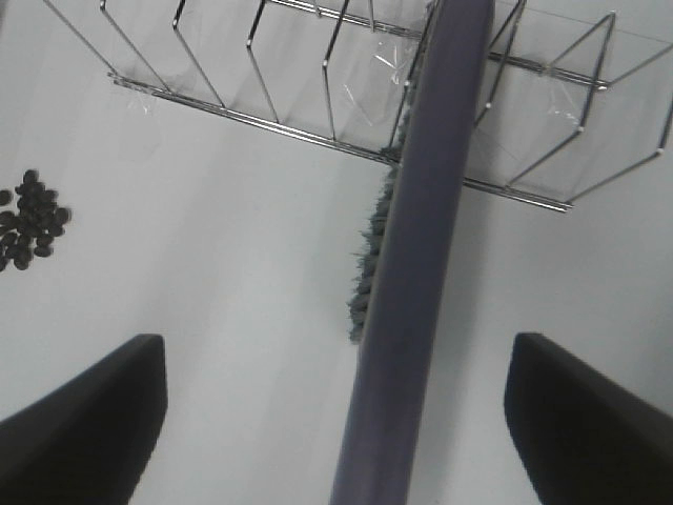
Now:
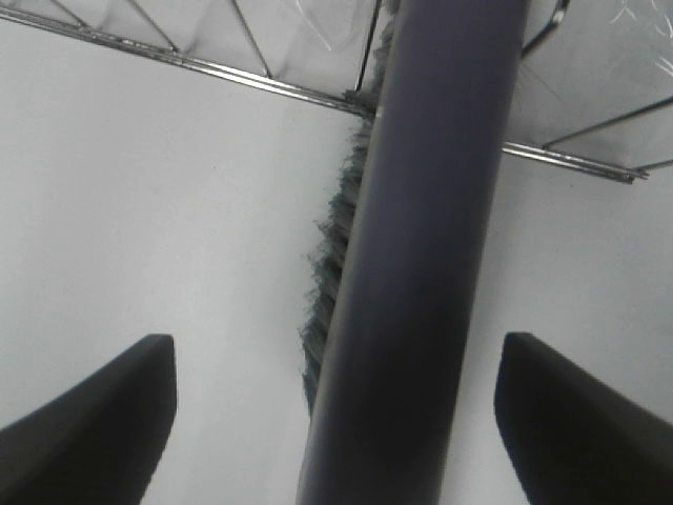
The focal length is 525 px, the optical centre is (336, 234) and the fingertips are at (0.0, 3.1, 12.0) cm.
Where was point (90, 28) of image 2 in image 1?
[226, 108]
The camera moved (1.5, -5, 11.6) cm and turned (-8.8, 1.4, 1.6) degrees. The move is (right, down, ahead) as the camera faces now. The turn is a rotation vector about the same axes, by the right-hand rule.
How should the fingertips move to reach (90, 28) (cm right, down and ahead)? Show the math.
Same point in image 1: (226, 108)
Lens distortion: small
Without the rotation = (226, 108) rotated by (8.8, -1.4, -1.6) degrees = (202, 21)
Parallax in x = 202 − 90 = 112 px
Pixels from centre = 202 − 336 = -134 px
Depth = (focal length × move right − pixels from centre × move ahead) / parallax = (525 × 1.5 − (-134) × 11.6) / 112 = (787.5 − (-1554.4)) / 112 = 2341.9 / 112 = 20.9 cm
Right of the camera = (x − centre x) × depth / focal length = (90 − 336) × 20.9 / 525 = -9.8 cm
Down from the camera = (y − centre y) × depth / focal length = (28 − 234) × 20.9 / 525 = -8.2 cm
From the fingertips = (right, down, depth) − fingertips = (-9.8, -8.2, 20.9) − (0.0, 3.1, 12.0) = (-9.8, -11.3, 8.9) cm
Between the fingers? no
